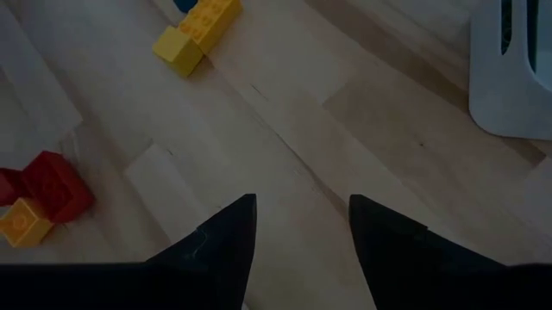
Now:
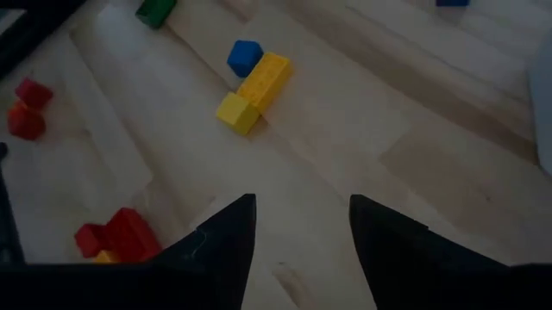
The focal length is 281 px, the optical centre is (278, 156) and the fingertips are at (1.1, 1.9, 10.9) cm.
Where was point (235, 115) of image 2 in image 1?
[174, 51]
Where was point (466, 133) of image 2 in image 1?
[406, 80]
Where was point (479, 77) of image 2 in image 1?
[419, 22]
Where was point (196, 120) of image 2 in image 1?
[132, 57]
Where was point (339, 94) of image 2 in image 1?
[289, 37]
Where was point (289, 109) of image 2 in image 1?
[236, 51]
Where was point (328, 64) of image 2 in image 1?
[279, 3]
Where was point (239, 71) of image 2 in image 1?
[181, 5]
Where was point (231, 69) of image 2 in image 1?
[173, 2]
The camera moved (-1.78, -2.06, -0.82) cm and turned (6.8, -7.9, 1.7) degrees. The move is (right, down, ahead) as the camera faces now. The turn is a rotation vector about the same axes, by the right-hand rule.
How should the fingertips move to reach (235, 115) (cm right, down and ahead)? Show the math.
Match in image 1: (174, 51)
Lens distortion: small
With the camera's turn undone = (174, 51) rotated by (-6.8, 7.9, -1.7) degrees = (217, 93)
Disparity in y = 93 − 115 = -22 px
Pixels from centre = 93 − 156 = -63 px
Depth = (focal length × move down − pixels from centre × move ahead) / disparity = (281 × (-2.06) − (-63) × (-0.82)) / (-22) = (-578.86 − 51.66) / (-22) = -630.52 / (-22) = 28.7 cm
Right of the camera = (x − centre x) × depth / focal length = (235 − 278) × 28.7 / 281 = -4.4 cm
Down from the camera = (y − centre y) × depth / focal length = (115 − 156) × 28.7 / 281 = -4.2 cm
Offset = (right, down, depth) − fingertips = (-4.4, -4.2, 28.7) − (1.1, 1.9, 10.9) = (-5.5, -6.1, 17.8) cm
Between the fingers? no
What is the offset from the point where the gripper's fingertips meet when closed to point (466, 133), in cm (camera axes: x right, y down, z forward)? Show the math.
Match in image 1: (406, 80)
Lens distortion: small
With the camera's turn undone = (406, 80) rotated by (-6.8, 7.9, -1.7) degrees = (450, 106)
Disparity in y = 106 − 133 = -27 px
Pixels from centre = 106 − 156 = -50 px
Depth = (focal length × move down − pixels from centre × move ahead) / disparity = (281 × (-2.06) − (-50) × (-0.82)) / (-27) = (-578.86 − 41) / (-27) = -619.86 / (-27) = 23.0 cm
Right of the camera ≈ 15.6 cm
Down from the camera ≈ -2.0 cm
Offset = (right, down, depth) − fingertips = (15.6, -2.0, 23.0) − (1.1, 1.9, 10.9) = (14.5, -3.9, 12.1) cm
Between the fingers? no
